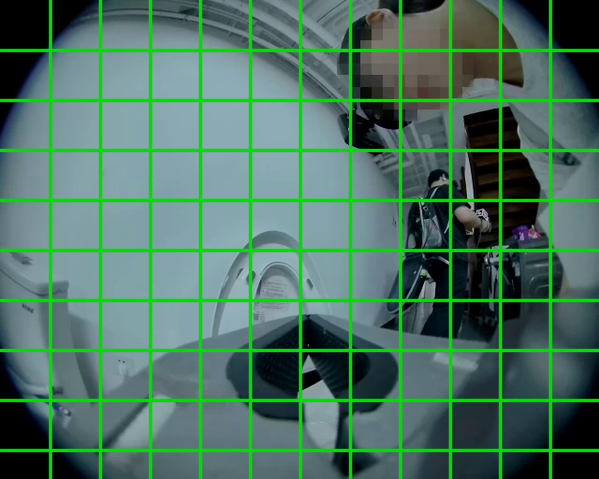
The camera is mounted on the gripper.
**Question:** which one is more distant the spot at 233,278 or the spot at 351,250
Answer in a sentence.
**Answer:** The more distant is the spot at 351,250.

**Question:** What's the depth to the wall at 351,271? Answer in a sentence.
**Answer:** The wall at 351,271 sits about 94.8 centimeters away.

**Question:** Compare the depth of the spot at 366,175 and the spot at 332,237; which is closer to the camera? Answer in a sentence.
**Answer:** Pretty sure it's the spot at 332,237.

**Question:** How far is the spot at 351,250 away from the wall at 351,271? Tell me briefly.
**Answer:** About 15.3 centimeters.

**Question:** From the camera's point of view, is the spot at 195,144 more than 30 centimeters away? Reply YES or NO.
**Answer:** YES

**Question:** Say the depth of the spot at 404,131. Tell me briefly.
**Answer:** Maybe 123.8 centimeters.

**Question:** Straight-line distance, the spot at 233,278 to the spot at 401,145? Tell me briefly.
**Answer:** Roughly 227.9 centimeters in a straight line.

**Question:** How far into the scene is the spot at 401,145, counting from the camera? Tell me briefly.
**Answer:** Somewhere near 140.3 centimeters.

